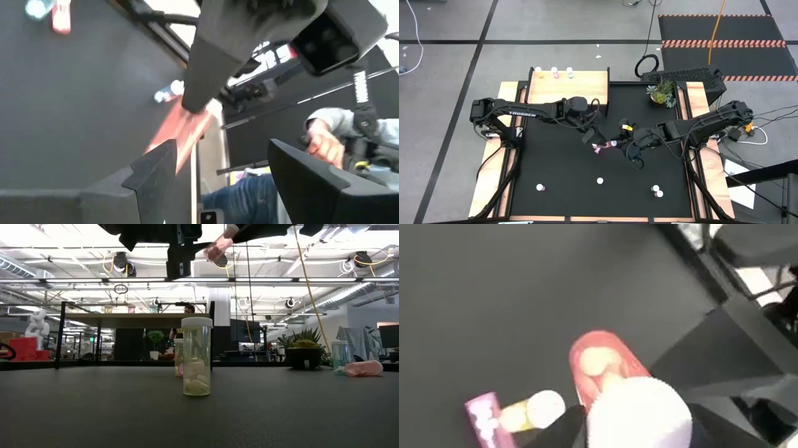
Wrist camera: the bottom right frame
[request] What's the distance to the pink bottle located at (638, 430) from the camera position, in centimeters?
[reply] 9.6
